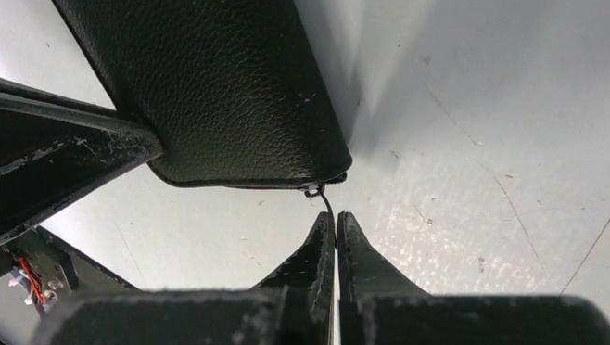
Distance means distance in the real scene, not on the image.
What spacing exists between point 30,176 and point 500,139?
17.5 centimetres

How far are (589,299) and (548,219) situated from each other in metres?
0.036

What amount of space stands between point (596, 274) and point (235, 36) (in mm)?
149

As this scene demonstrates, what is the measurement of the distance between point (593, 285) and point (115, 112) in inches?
8.19

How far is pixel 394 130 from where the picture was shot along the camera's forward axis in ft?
0.477

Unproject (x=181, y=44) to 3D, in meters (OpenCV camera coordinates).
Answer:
(-0.045, -0.047, 0.152)

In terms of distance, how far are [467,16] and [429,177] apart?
58 mm

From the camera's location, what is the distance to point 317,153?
150 millimetres

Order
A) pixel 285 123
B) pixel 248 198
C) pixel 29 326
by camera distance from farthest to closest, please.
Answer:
pixel 29 326, pixel 248 198, pixel 285 123

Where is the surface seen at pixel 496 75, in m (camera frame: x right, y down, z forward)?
(0.059, -0.030, 0.118)

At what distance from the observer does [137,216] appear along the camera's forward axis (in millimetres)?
282

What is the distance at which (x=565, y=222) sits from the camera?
127mm

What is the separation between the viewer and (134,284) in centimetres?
34.3

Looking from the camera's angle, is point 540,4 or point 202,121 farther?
point 202,121

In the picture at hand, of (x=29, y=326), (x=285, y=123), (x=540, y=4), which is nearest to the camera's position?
(x=540, y=4)

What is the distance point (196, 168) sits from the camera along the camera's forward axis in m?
0.187

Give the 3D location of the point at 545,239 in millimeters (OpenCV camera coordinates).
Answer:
(85, 24, 134)

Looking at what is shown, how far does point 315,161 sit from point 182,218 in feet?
0.437

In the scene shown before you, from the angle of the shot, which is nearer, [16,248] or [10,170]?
[10,170]

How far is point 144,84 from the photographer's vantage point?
6.90 inches

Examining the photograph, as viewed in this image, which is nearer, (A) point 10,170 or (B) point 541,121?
(B) point 541,121

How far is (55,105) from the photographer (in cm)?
16.8

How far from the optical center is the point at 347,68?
0.144m
